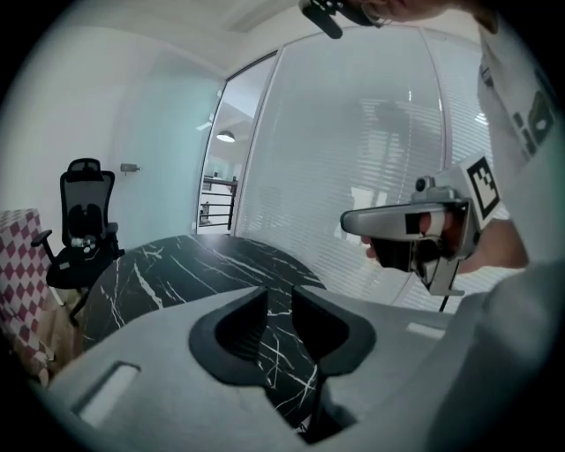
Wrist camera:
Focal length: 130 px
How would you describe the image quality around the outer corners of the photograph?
The corners are darkened by the strong vignetting of a wide-angle lens.
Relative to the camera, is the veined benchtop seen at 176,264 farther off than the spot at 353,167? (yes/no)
no
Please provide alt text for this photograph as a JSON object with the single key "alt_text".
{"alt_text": "Fisheye view from a gripper with black fingers, showing an office room in which a person holds a metallic device bearing a black-and-white square marker."}
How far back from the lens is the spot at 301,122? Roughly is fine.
26 inches
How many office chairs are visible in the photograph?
One office chair
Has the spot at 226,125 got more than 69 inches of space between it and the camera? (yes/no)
yes
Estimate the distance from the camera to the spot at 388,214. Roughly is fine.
4 inches
